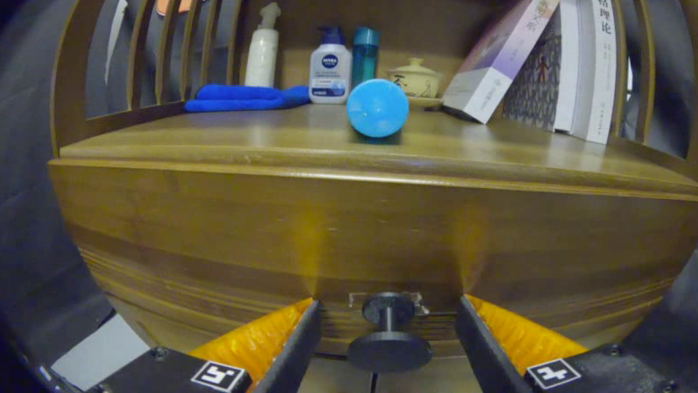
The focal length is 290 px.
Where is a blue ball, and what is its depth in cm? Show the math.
Position in the image: (378, 103)
Opposite edges: (346, 108), (408, 108)
Apparent span = 408 - 346 = 62 px
Actual span ~ 2.9 cm
Depth = focal length * actual span / apparent span = 290 * 2.9 / 62 = 13.6 cm
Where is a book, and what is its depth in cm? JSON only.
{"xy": [494, 61], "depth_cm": 25.2}
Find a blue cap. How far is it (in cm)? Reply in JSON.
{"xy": [363, 36], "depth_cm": 36.3}
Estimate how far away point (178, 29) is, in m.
0.217
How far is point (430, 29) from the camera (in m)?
0.386
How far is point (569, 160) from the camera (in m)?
0.136
